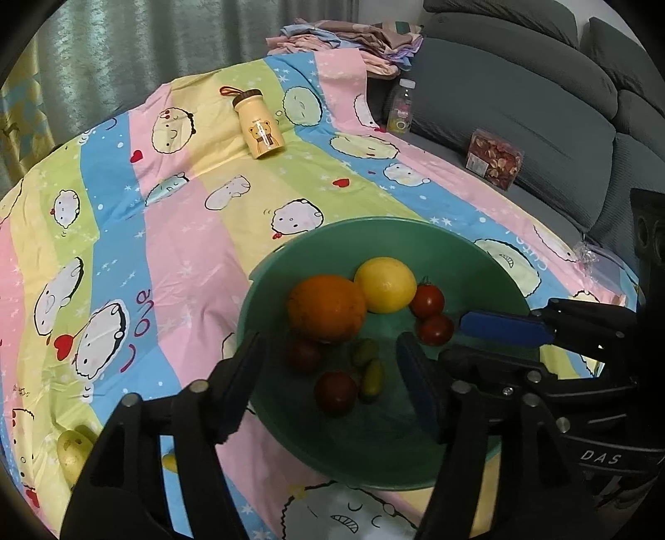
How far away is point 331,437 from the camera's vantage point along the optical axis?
0.159 metres

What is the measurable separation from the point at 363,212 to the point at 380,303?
0.164 m

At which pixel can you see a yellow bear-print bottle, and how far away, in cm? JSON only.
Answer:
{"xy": [260, 124], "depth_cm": 40.3}

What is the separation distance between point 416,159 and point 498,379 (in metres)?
0.506

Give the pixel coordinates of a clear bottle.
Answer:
[402,106]

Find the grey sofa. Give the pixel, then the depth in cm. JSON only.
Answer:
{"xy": [519, 96], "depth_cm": 38.8}

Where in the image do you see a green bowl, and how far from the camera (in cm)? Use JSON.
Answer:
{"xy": [374, 224], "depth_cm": 21.9}

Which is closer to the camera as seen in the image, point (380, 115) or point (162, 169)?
point (162, 169)

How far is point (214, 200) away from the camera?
354 mm

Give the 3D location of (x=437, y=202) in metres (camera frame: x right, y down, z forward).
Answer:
(0.165, -0.110, 0.373)

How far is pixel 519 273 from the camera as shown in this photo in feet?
0.903

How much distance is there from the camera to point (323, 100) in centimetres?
52.7

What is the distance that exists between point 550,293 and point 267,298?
1.169 ft

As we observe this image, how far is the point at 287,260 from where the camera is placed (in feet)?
0.637

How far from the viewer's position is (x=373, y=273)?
0.215 m

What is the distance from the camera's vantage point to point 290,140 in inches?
19.80

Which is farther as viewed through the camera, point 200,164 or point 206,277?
point 200,164

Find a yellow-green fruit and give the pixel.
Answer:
(75,450)

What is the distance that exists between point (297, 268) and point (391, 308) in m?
0.088

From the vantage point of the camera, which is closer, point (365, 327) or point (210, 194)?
point (365, 327)

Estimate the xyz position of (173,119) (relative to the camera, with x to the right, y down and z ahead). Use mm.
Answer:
(-307, -292, 352)

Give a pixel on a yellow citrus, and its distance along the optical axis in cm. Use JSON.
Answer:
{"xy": [384, 285], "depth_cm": 21.2}

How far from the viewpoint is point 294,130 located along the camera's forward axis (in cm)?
51.7
